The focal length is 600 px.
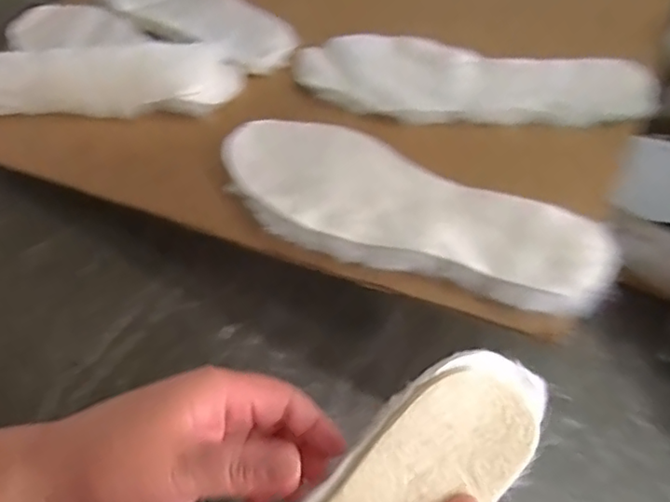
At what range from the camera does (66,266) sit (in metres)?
0.48

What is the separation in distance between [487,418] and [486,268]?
127mm

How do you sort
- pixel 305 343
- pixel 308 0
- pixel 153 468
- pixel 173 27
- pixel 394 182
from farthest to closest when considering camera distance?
pixel 308 0 > pixel 173 27 > pixel 305 343 > pixel 394 182 > pixel 153 468

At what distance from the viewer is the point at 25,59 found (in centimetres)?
53.7

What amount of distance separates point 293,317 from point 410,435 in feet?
0.73

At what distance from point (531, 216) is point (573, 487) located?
0.20 meters

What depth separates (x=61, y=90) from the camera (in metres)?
0.53

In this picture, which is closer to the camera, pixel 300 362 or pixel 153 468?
pixel 153 468

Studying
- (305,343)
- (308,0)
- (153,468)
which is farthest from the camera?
(308,0)

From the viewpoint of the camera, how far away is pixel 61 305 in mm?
475

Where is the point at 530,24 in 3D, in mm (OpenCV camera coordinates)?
(289, -335, 907)

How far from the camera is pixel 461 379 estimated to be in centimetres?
26.7

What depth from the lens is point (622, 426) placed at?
0.46 m

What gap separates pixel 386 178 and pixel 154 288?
0.21 metres

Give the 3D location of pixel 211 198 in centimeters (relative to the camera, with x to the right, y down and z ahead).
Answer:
(-10.4, -4.3, 50.2)

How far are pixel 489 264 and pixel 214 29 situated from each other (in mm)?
356

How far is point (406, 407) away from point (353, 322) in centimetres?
20.6

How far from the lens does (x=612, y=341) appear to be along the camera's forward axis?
502 millimetres

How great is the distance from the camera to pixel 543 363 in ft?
1.57

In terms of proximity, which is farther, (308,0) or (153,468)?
(308,0)

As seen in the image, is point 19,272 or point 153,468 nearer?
point 153,468

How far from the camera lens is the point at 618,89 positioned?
0.47 m

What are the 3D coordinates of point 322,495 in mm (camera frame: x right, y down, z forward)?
(-6, 116, 280)
